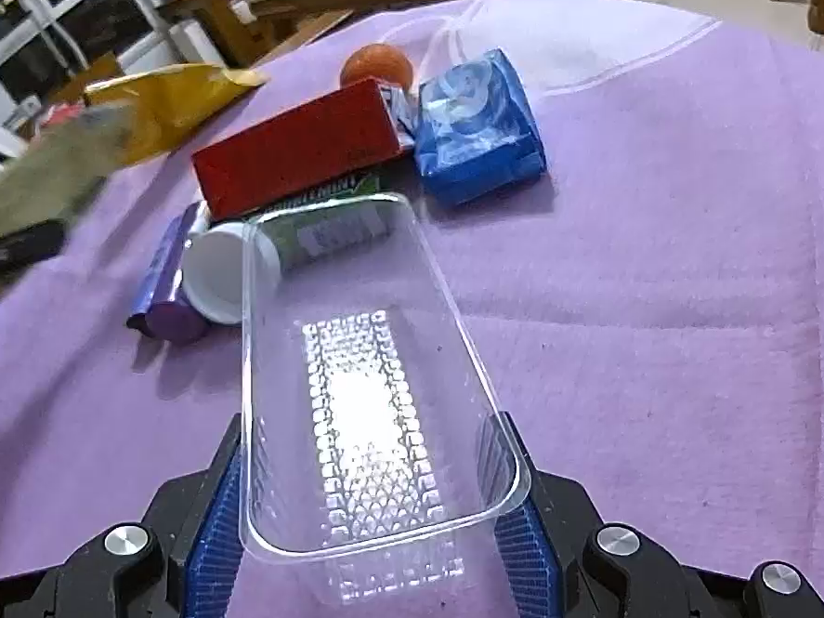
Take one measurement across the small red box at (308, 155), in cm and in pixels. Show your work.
True span ≈ 3.1 cm
Edge pixels: (291, 109), (319, 183)
Apparent span = √((319 − 291)² + (183 − 109)²) = 79 px
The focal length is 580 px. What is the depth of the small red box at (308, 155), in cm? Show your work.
Distance = focal length × true span ÷ apparent span = 580 × 3.1 ÷ 79 = 22.8 cm
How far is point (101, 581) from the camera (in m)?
0.068
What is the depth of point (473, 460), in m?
0.143
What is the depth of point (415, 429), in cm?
15.5
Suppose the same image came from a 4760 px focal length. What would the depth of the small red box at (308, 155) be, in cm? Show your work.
Distance = focal length × true span ÷ apparent span = 4760 × 3.1 ÷ 79 = 186.8 cm
